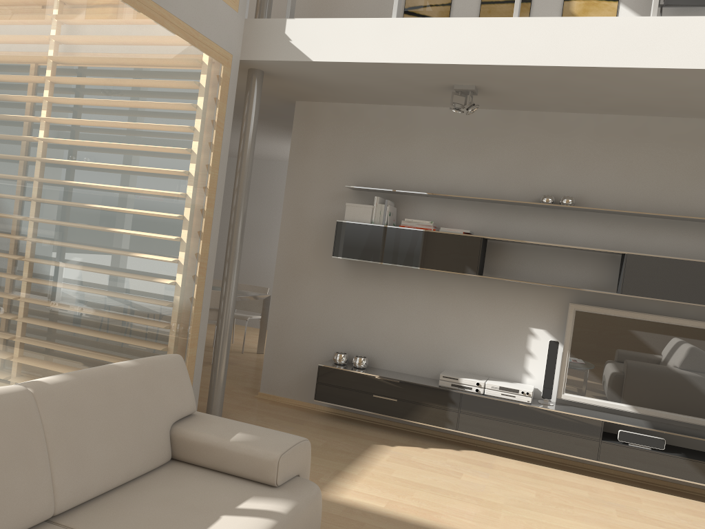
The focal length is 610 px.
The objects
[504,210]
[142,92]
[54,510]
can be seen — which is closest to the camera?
[54,510]

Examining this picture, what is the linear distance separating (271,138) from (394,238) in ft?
11.3

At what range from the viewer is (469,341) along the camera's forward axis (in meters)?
4.95

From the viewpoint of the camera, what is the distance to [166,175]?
3.82m

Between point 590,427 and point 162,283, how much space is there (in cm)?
313

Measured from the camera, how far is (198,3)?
390cm

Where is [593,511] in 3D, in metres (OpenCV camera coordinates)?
(1.51, 1.54, 3.82)

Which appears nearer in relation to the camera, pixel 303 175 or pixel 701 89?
pixel 701 89

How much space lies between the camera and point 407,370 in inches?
201

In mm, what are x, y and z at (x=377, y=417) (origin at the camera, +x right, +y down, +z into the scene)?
(214, 1303, 5194)

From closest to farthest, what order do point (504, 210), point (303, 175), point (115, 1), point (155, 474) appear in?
1. point (155, 474)
2. point (115, 1)
3. point (504, 210)
4. point (303, 175)

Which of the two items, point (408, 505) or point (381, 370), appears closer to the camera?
point (408, 505)

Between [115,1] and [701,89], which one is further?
[701,89]

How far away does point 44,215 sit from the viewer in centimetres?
298

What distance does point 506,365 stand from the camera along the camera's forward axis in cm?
485

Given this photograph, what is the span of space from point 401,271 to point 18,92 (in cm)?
318

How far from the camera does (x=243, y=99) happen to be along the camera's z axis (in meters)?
5.71

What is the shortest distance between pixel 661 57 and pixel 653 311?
6.18ft

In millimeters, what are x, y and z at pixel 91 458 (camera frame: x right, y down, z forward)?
(-926, 689, 2169)

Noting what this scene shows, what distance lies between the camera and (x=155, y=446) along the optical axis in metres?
2.50

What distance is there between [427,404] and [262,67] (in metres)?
2.86

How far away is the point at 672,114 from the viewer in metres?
4.44

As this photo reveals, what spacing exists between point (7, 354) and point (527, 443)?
3457 mm
